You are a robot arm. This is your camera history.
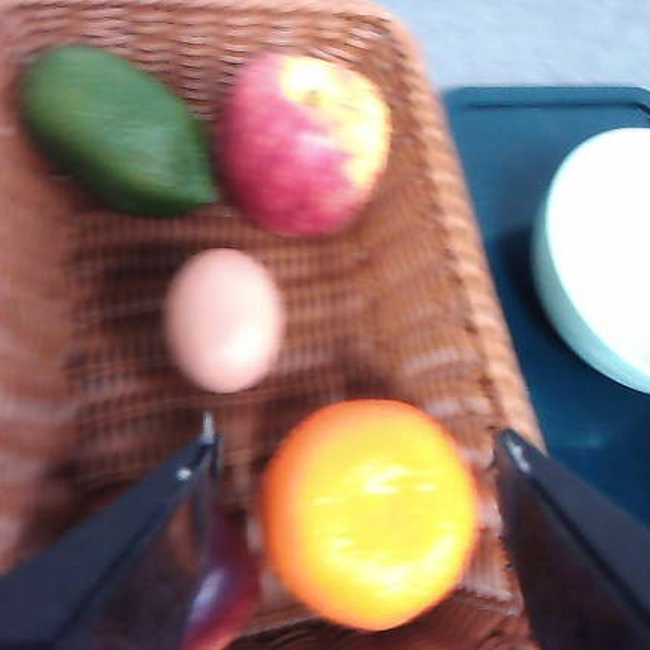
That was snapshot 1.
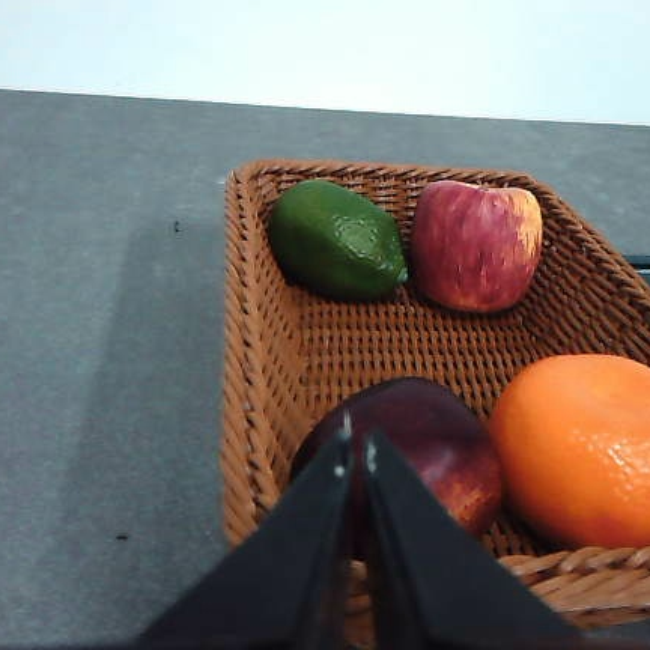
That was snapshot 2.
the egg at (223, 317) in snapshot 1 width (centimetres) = 4.6
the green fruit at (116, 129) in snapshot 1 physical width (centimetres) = 5.1
